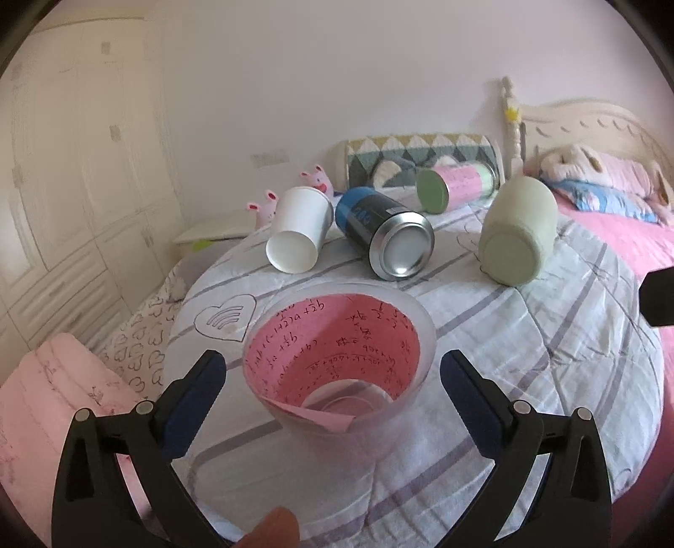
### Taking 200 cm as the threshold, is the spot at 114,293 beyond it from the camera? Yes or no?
no

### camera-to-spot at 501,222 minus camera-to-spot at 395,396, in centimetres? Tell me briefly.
4.4 cm farther.

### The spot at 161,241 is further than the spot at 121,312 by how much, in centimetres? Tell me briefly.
31.7 cm.

